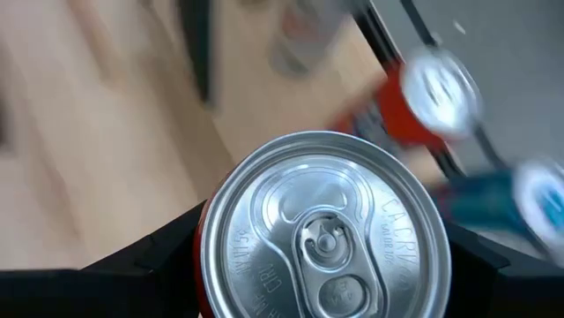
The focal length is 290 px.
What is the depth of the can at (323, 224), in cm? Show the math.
Actual span ≈ 5.6 cm
Edges: (199, 224), (441, 224)
Span in pixels = 441 − 199 = 242 px
Depth = focal length × actual span ÷ span in pixels = 290 × 5.6 ÷ 242 = 6.7 cm
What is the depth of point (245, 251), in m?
0.06
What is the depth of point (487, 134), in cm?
145.0
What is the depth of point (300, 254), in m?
0.06
